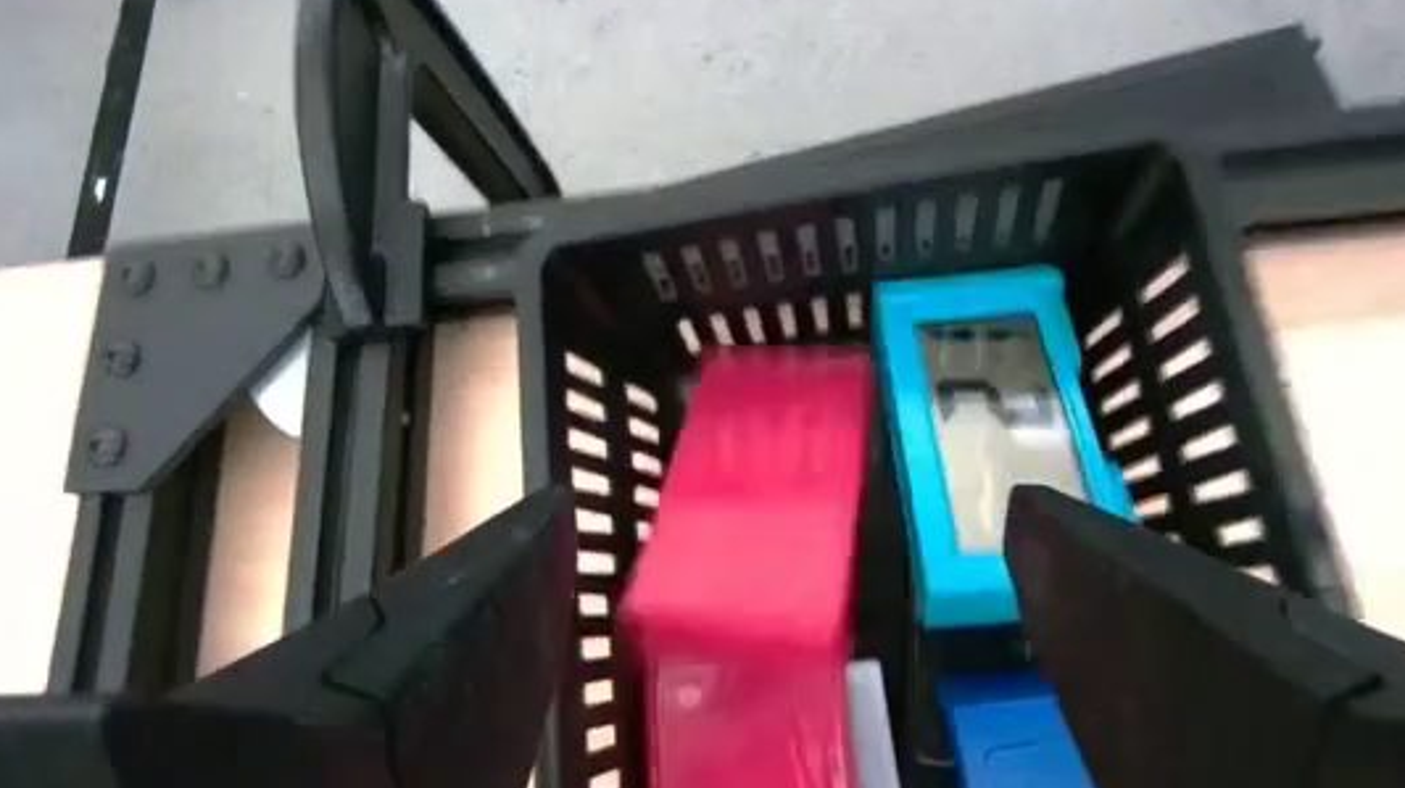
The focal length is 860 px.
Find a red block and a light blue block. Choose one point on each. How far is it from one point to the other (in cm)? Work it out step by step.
Red block: at (755, 552), depth ≈ 13.5 cm
Light blue block: at (979, 420), depth ≈ 14.4 cm
Difference across the image ≈ 4.3 cm
Depth difference = 14.4 − 13.5 = 0.9 cm
Total distance = √(difference across the image² + depth difference²) = √(4.3² + 0.9²) = 4.4 cm
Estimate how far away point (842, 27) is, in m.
1.158
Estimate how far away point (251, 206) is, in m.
1.258
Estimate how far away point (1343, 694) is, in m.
0.058
